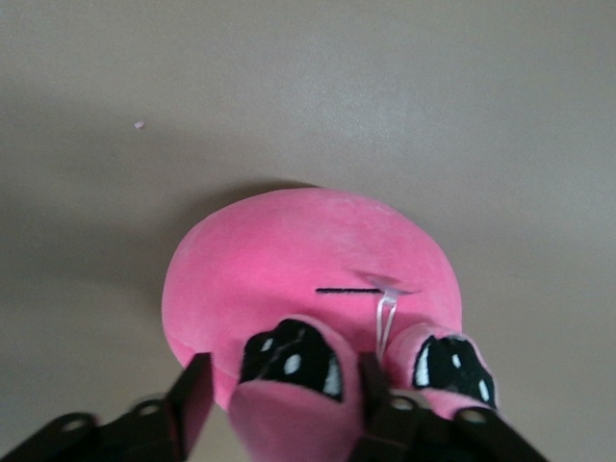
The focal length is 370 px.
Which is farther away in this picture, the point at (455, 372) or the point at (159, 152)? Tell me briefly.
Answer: Probably the point at (159, 152).
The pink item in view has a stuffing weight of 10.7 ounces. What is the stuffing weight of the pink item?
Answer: 10.7 ounces
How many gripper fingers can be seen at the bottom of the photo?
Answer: Two
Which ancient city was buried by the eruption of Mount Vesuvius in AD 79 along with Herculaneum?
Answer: The city of Pompeii was buried along with Herculaneum.
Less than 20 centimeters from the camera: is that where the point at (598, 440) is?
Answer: No.
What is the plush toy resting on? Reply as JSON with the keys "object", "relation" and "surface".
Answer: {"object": "plush toy", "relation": "on", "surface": "plain grey surface"}
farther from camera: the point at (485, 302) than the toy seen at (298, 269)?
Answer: Yes.
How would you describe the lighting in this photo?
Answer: Dim, with soft shadows
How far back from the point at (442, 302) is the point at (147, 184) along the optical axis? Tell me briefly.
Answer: Approximately 6.7 centimeters.
